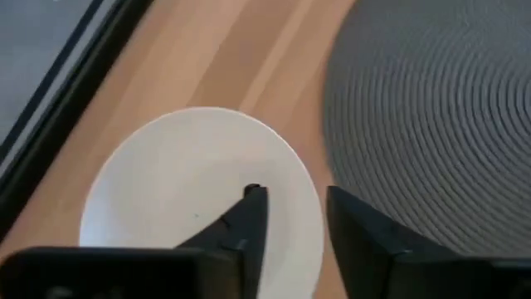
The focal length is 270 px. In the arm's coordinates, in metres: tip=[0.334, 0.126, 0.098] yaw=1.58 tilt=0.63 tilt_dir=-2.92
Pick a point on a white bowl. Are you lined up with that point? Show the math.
White bowl: pixel (200, 199)
Spot straight below the gripper: (301, 210)
Error right in the picture ~ -0.074 m
Error up in the picture ~ 0.008 m
Picture right, in the arm's axes = (cos(yaw), sin(yaw)) = (cos(1.58), sin(1.58)) = (-0.009, 1.000)
Picture up, in the arm's axes = (-sin(yaw), cos(yaw)) = (-1.000, -0.009)
Move = error right * picture right + error up * picture up = -0.074 * (-0.009, 1.000) + 0.008 * (-1.000, -0.009) = (-0.007, -0.074) m
Goal = tip + move = (0.334, 0.126) + (-0.007, -0.074) = (0.327, 0.052) m
Length of the move = sqrt((-0.007)**2 + (-0.074)**2) = 0.074 m
Lined up (within 0.02 m)? 0.074 >= 0.02, so no
